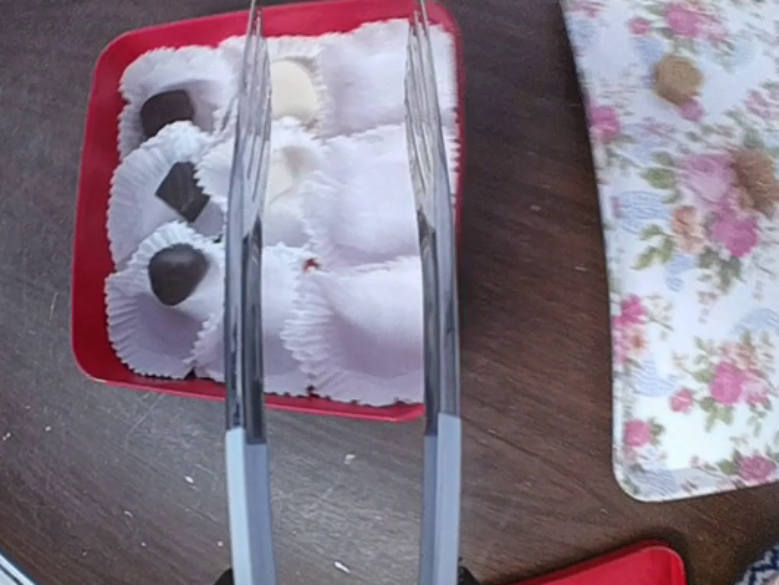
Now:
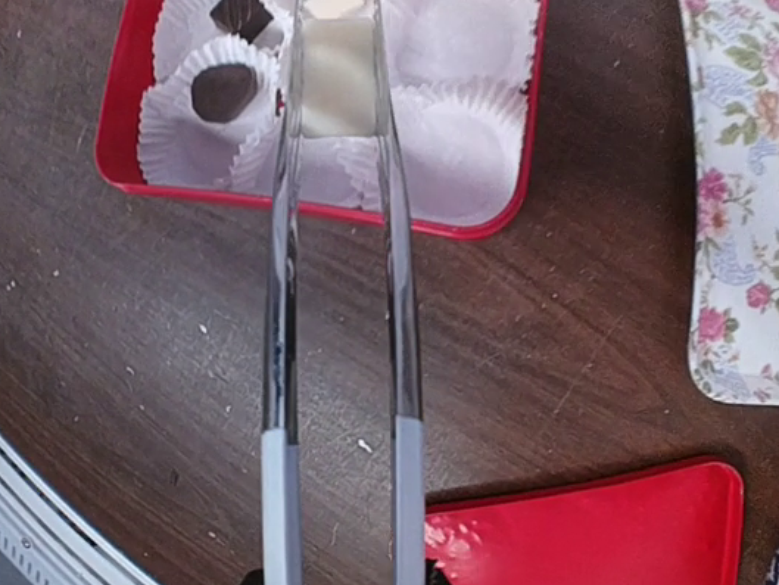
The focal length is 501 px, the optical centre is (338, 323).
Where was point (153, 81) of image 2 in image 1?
[113, 266]
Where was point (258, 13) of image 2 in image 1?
[198, 196]
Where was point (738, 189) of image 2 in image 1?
[656, 308]
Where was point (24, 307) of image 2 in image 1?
[22, 456]
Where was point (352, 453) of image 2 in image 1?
[331, 573]
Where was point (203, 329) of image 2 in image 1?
[189, 480]
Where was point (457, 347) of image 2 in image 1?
[409, 482]
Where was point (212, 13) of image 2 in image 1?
[158, 193]
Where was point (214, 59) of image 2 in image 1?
[165, 242]
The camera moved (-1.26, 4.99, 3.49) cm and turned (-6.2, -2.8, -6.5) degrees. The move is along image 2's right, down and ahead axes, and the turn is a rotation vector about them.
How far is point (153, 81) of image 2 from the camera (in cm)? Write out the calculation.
Match in image 1: (113, 266)
Lens distortion: too large to triangulate
Estimated depth ≈ 22.3 cm
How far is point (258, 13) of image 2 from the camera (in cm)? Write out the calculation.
Match in image 1: (198, 196)
Lens distortion: too large to triangulate
Estimated depth ≈ 21.4 cm
